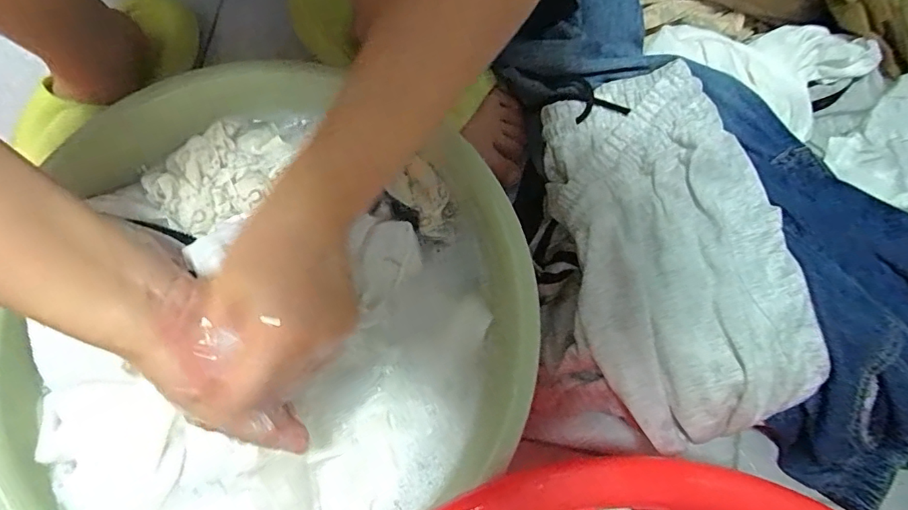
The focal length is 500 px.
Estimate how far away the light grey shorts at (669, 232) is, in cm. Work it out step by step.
Endpoints: (611, 82), (734, 433)
Actual size ≈ 29.0 cm
Size in pixels = √((734 − 611)² + (433 − 82)²) = 372 px
Depth = focal length × actual size / size in pixels = 500 × 29.0 / 372 = 39.0 cm
